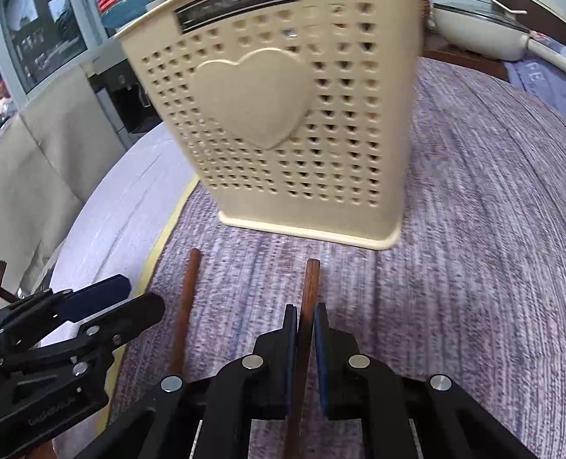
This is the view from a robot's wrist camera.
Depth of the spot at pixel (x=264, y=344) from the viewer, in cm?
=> Roughly 9.0 cm from the viewpoint.
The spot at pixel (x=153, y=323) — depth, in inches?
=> Approximately 5.0 in.
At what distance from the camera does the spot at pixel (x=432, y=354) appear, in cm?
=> Roughly 10.5 cm from the viewpoint.
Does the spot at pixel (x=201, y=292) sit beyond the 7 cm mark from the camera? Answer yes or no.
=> yes
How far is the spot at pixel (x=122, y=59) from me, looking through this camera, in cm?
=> That's 59.2 cm.
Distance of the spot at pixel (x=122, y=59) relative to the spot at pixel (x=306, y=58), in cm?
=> That's roughly 87.8 cm.
